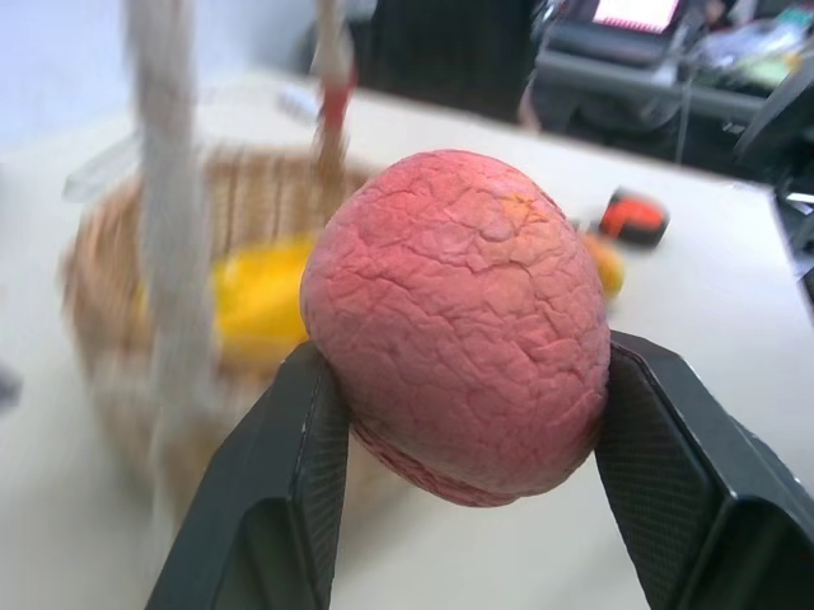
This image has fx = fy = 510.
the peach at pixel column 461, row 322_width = 4.6 cm.
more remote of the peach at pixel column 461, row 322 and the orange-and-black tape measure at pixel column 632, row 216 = The orange-and-black tape measure.
